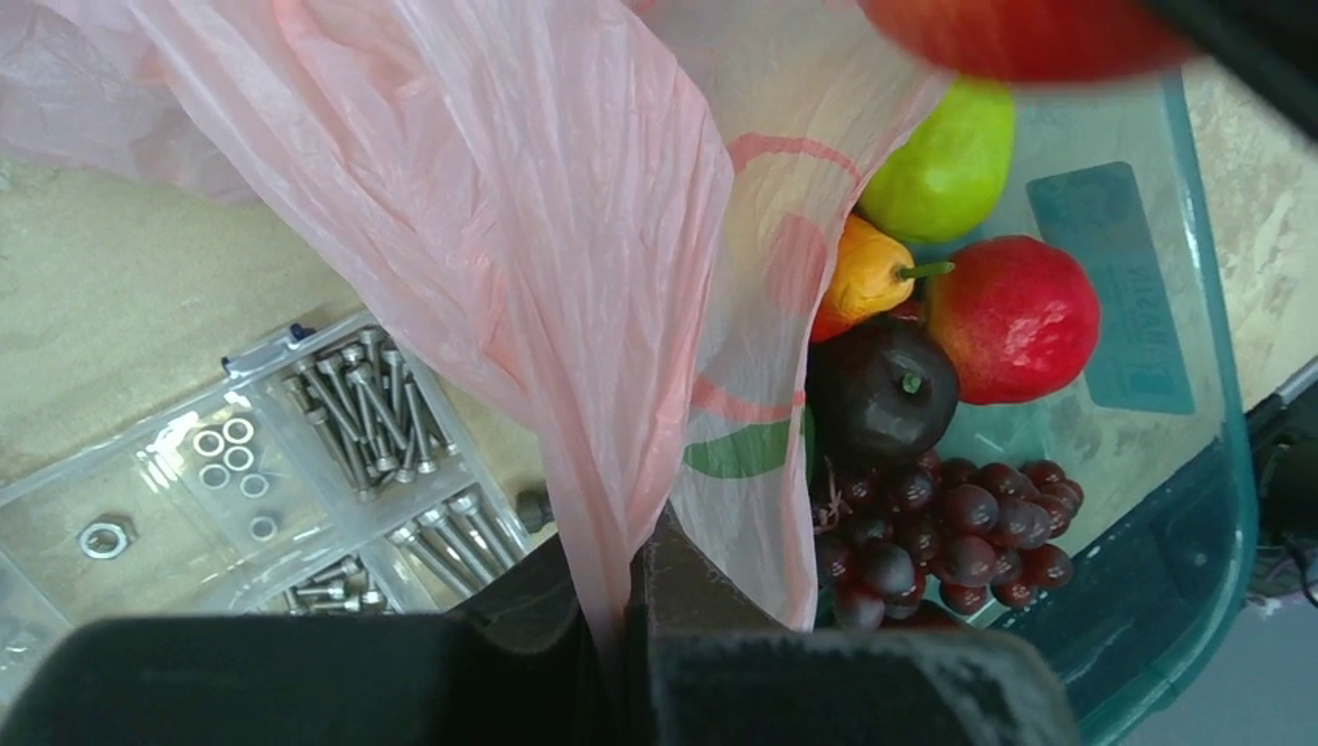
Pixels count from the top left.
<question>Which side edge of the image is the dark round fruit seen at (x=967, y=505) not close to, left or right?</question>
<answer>left</answer>
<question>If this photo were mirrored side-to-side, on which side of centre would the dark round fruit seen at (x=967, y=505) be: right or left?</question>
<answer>left</answer>
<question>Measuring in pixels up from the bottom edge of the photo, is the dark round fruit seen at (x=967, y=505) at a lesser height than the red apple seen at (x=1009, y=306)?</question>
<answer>yes</answer>
